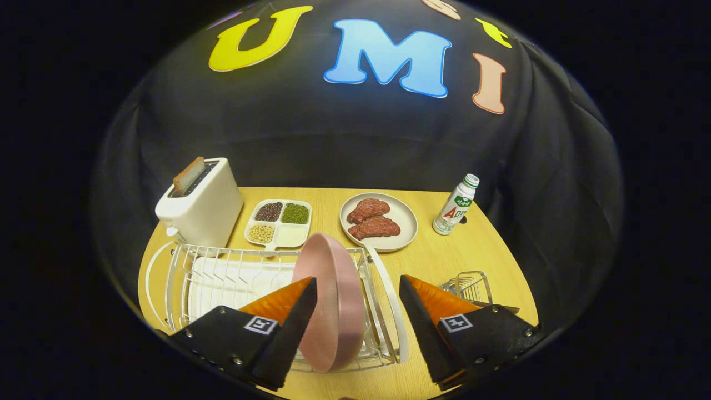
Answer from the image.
Which is the more distant of the point at (362, 276) and the wooden table at (444, 255)?
=> The wooden table at (444, 255).
please estimate depth for the point at (436, 122)
Use cm.
=> 47.5 cm.
Which of these is closer to the viewer: the point at (281, 187) or the point at (243, 121)?
=> The point at (243, 121).
Estimate the real-world distance between the point at (362, 276) and the point at (243, 121). Use cm.
=> 55.6 cm.
Could you work out the distance between the wooden table at (444, 255) and the point at (422, 241)? Use cm.
=> 7.3 cm.
Does the camera see the point at (445, 123) at a greater distance than the point at (494, 155)?
=> No.
what is distance of the point at (422, 241) to the camera
Use cm.
=> 44.8 cm.
